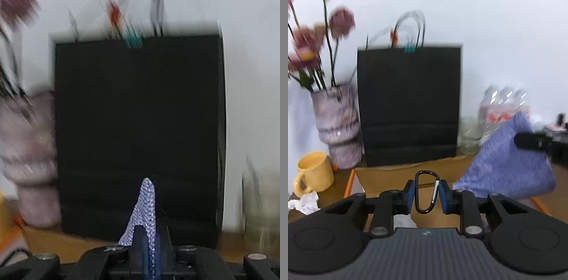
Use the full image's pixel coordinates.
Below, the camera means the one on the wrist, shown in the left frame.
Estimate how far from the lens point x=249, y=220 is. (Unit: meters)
roughly 0.464 m
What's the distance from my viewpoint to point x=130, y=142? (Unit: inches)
roughly 17.3 in
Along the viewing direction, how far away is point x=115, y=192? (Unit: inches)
roughly 18.4 in
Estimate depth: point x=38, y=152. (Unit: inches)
roughly 20.3 in
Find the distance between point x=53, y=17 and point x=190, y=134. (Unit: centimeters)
roughly 35.4 cm
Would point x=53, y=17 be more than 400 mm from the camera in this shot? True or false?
true
